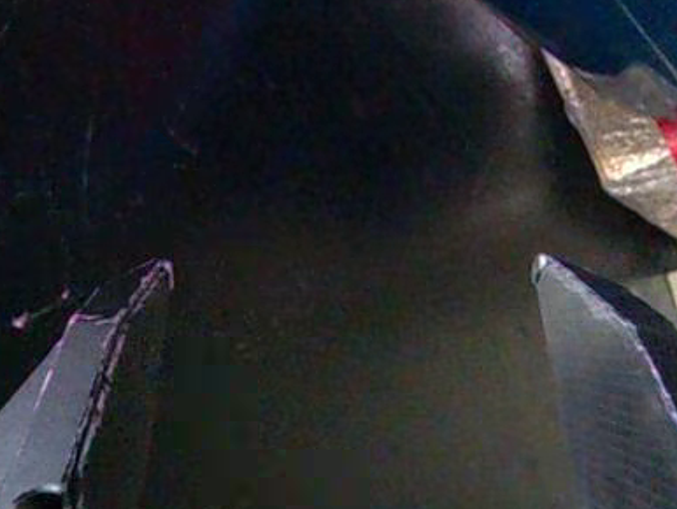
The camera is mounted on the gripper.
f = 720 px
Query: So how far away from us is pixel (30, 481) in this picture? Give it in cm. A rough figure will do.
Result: 7 centimetres, roughly.
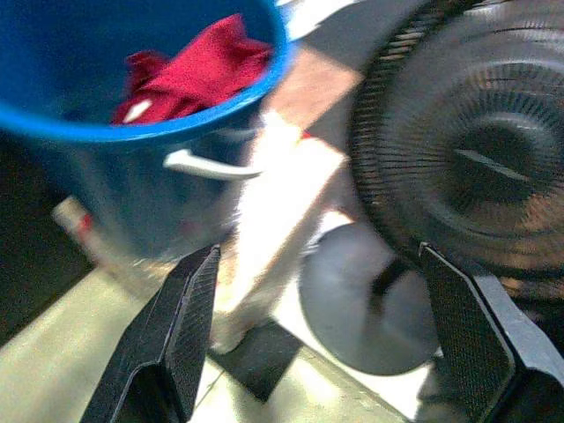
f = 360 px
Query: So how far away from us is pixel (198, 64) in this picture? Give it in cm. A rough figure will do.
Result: 38 centimetres, roughly.
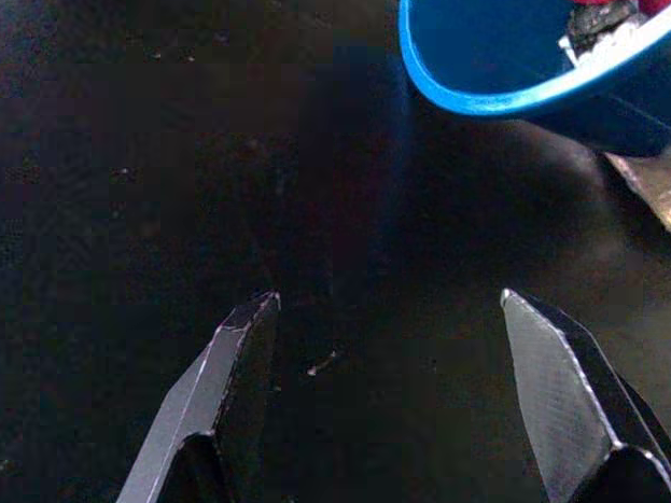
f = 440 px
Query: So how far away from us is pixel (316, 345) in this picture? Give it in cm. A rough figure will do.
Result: 20 centimetres, roughly.
